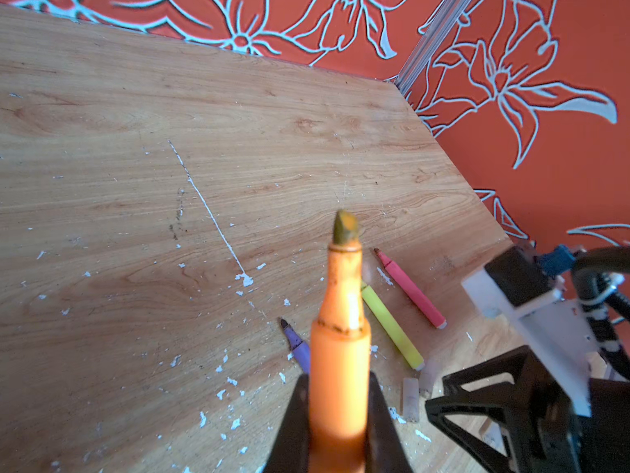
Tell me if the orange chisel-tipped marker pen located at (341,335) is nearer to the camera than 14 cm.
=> yes
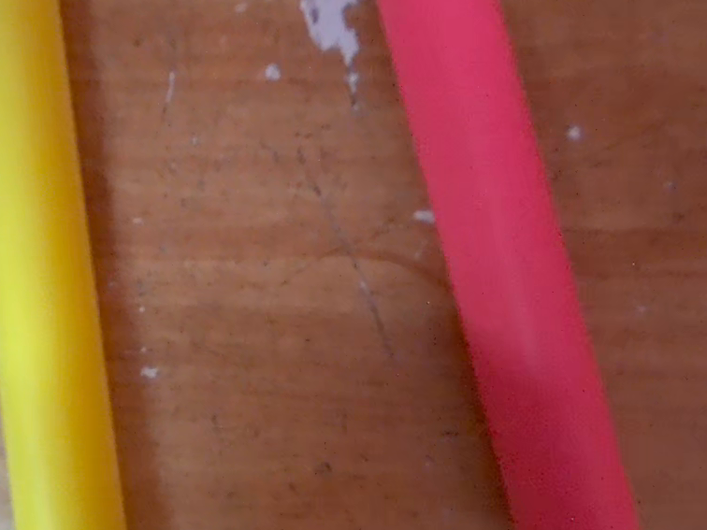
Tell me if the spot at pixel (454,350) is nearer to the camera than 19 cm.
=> yes
